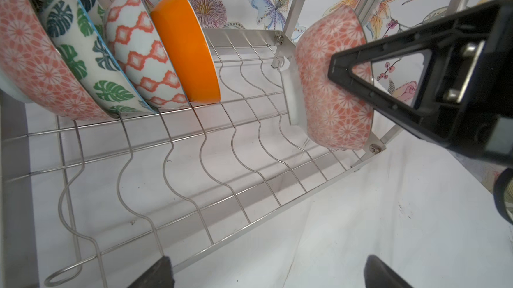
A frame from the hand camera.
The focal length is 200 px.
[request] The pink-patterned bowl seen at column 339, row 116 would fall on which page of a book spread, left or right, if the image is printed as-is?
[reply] Right.
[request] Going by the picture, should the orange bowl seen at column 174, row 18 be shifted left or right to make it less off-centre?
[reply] Right.
